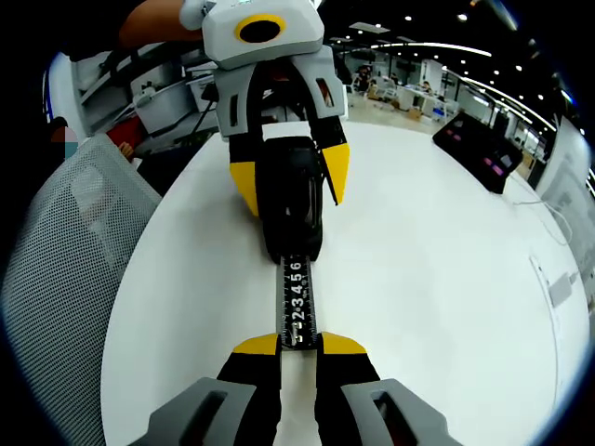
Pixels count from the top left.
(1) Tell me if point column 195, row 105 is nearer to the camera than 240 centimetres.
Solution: Yes.
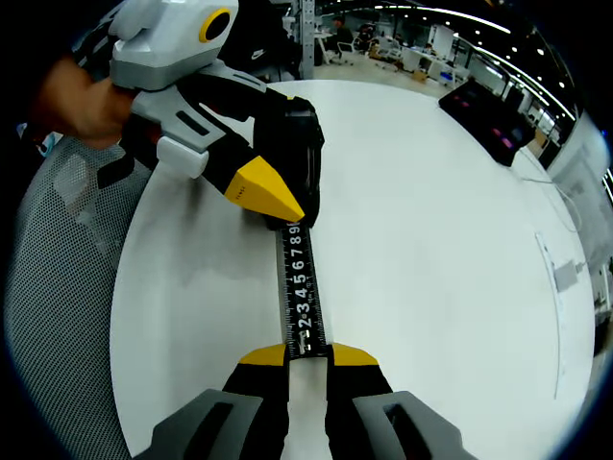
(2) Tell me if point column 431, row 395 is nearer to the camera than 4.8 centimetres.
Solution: No.
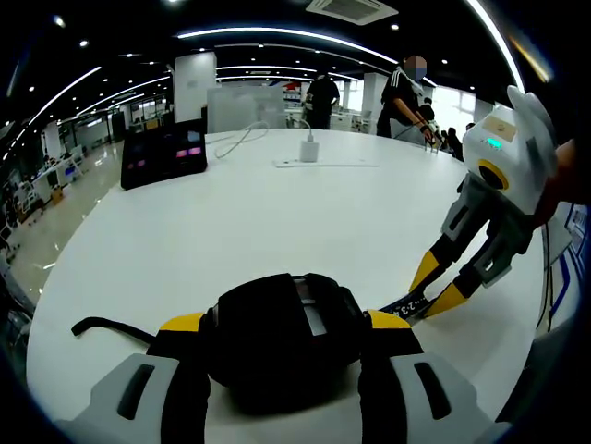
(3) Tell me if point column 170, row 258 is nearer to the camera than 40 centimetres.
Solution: Yes.
